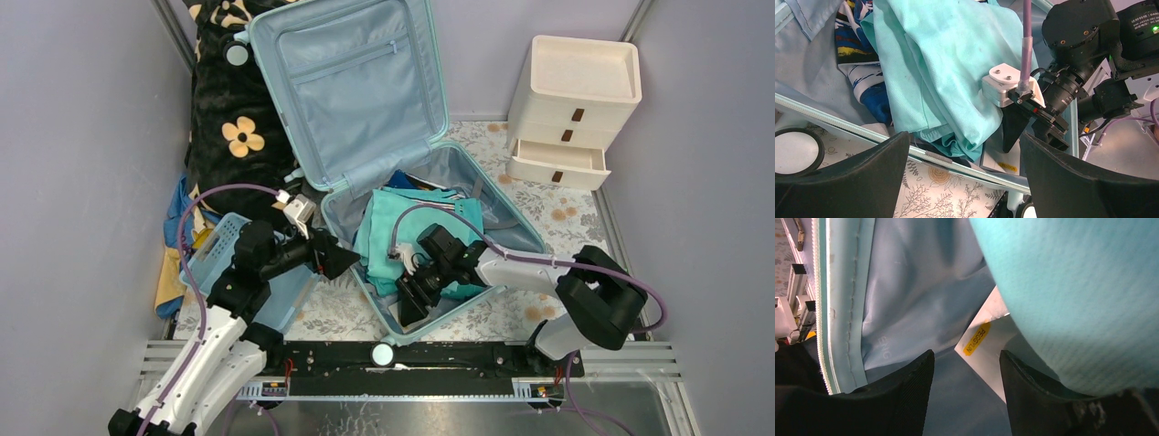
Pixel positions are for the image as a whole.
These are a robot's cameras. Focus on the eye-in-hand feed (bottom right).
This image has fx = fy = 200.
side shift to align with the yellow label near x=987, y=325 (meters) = 0.016 right
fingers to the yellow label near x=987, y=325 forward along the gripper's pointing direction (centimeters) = 2.0
